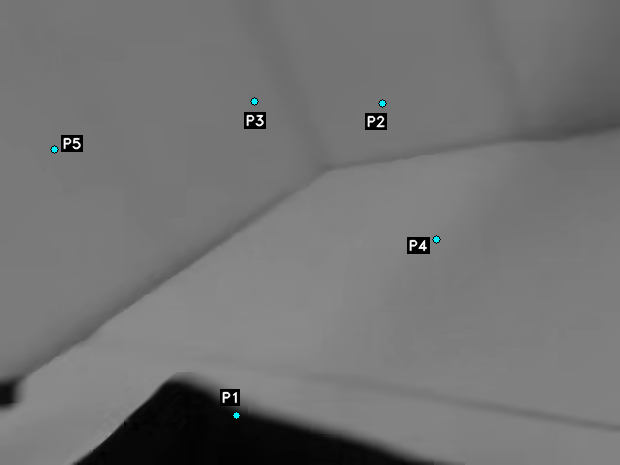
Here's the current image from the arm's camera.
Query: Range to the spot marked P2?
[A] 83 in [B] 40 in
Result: B
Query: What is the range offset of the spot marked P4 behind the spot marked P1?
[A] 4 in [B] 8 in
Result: B
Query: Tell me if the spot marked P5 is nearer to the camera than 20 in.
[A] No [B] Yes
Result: A
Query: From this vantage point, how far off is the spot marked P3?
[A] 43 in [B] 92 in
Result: A
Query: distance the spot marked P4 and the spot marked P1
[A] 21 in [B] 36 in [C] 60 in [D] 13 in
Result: D
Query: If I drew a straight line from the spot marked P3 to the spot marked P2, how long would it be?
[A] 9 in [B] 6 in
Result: A
